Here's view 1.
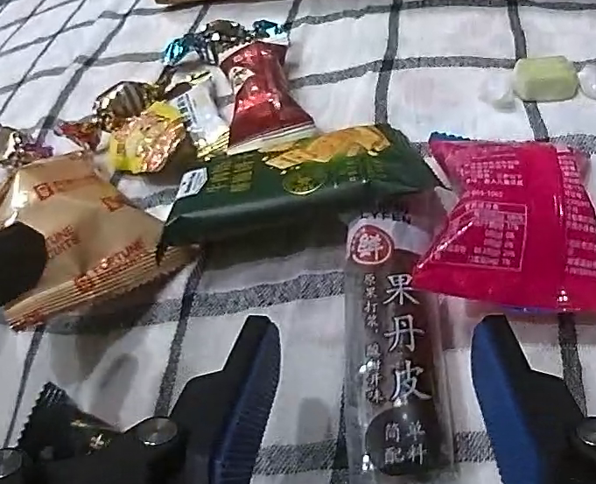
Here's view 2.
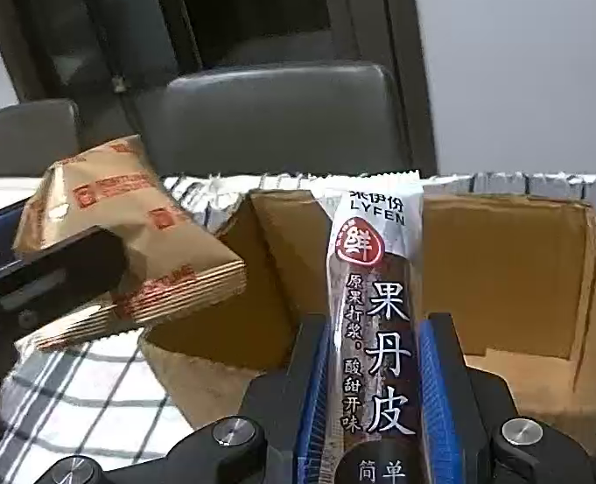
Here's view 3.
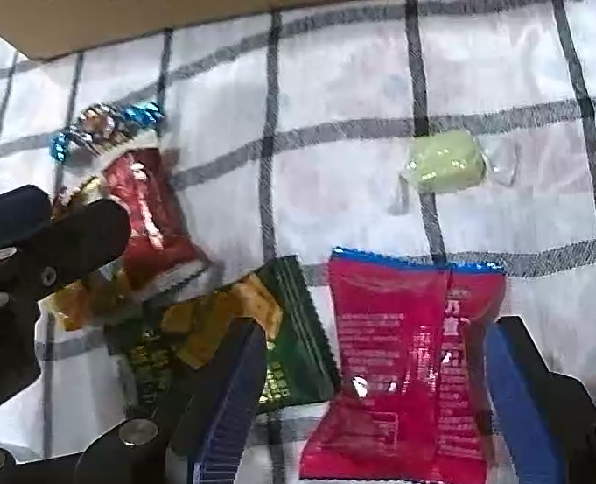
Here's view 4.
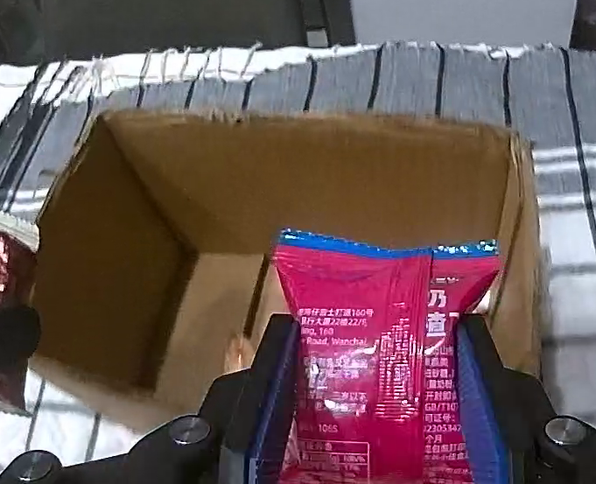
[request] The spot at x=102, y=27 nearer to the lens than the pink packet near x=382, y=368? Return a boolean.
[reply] false
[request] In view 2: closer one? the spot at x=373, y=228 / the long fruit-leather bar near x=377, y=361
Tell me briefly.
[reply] Going with the long fruit-leather bar near x=377, y=361.
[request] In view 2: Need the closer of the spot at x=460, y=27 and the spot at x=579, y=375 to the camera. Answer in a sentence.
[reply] The spot at x=579, y=375 is in front.
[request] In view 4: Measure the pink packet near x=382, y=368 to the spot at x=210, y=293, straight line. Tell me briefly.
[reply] Around 275 millimetres, point to point.
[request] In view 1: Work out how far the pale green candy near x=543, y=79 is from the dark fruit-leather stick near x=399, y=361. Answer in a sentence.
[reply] It's about 128 millimetres.
